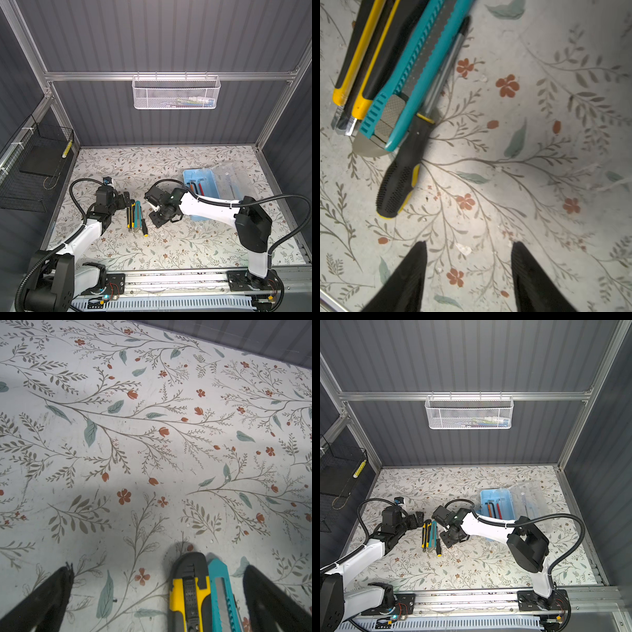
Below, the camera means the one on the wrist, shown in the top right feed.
Prompt: Should the end effector go left or right so it's aligned with the black-and-yellow screwdriver located at <401, 173>?
Response: Pretty sure it's left.

Prompt: Determine if the end effector, advanced 100 millimeters along its pointing direction, would still be short of the black-and-yellow screwdriver located at <401, 173>. True or false?
Response: False

